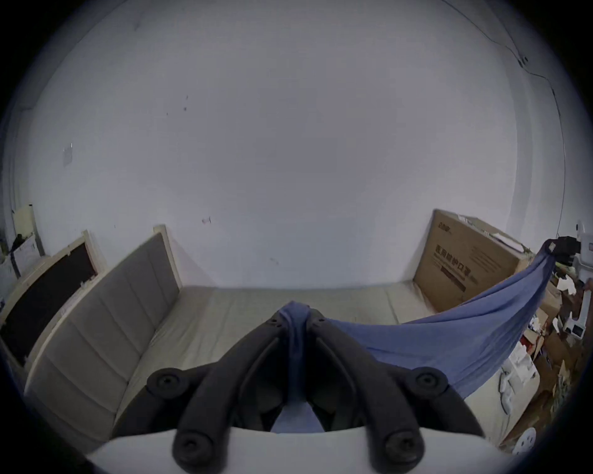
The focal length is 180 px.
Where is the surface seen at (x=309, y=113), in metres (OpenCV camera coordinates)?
(0.055, -0.521, 0.634)

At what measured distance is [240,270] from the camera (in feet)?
2.99

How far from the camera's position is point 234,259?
0.89m

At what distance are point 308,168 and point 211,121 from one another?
485 mm

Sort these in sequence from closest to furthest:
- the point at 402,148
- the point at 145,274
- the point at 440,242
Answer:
the point at 145,274 → the point at 402,148 → the point at 440,242

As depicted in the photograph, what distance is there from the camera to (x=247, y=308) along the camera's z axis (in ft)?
2.62

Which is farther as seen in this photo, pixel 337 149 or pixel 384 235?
pixel 384 235

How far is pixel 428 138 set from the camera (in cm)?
66.5

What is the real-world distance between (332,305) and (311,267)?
0.23 metres

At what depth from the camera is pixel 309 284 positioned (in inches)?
38.32

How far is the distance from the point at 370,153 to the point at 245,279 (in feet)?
2.95

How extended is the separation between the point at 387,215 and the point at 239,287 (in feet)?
2.94

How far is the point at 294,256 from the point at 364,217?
0.40 metres

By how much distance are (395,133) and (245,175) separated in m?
0.73

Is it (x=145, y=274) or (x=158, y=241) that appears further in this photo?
(x=158, y=241)

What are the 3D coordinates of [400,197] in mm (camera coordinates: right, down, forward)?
(537, -204, 806)

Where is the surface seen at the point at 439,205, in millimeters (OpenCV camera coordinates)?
(853, -190, 831)

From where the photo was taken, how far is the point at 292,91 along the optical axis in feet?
1.92

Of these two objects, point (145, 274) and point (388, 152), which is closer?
point (145, 274)

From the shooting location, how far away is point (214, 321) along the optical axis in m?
0.70

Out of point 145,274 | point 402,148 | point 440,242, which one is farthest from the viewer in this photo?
point 440,242

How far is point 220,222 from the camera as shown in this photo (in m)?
0.80

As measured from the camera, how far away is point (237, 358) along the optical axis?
60 mm
